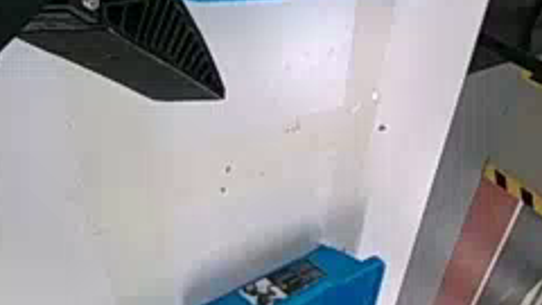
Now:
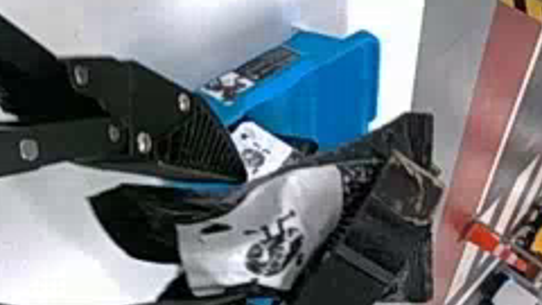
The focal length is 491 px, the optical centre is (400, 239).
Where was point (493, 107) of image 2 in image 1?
[472, 259]
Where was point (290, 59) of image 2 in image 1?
[312, 274]
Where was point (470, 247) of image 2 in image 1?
out of view
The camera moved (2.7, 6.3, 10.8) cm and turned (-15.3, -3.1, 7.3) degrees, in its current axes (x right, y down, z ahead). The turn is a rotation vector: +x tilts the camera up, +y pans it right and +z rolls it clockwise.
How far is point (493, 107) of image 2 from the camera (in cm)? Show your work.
Same point in image 1: (472, 259)
Lens distortion: small
Without the rotation = (472, 259) rotated by (15.3, 3.1, -7.3) degrees = (495, 114)
Disparity in y = 114 - 107 = 7 px, too small to triangulate
Depth by eye ≈ 362.8 cm
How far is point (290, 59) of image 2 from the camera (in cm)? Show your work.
Same point in image 1: (312, 274)
Lens distortion: small
Without the rotation = (312, 274) rotated by (15.3, 3.1, -7.3) degrees = (335, 152)
Disparity in y = 152 - 59 = 93 px
Pixels from centre = 152 - 239 = -87 px
Depth = (focal length · move down - pixels from centre · move ahead) / disparity = (491 · 6.3 - (-87) · 10.8) / 93 = (3093.3 - (-939.6)) / 93 = 4032.9 / 93 = 43.4 cm
